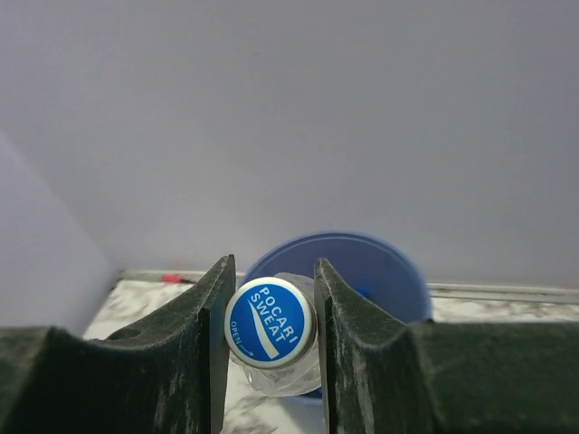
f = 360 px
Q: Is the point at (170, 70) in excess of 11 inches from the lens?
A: yep
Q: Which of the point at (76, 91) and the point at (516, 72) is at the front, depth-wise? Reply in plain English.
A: The point at (516, 72) is closest.
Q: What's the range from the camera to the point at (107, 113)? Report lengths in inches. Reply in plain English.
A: About 24.8 inches from the camera.
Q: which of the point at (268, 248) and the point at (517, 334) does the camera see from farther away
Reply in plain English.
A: The point at (268, 248) is further away.
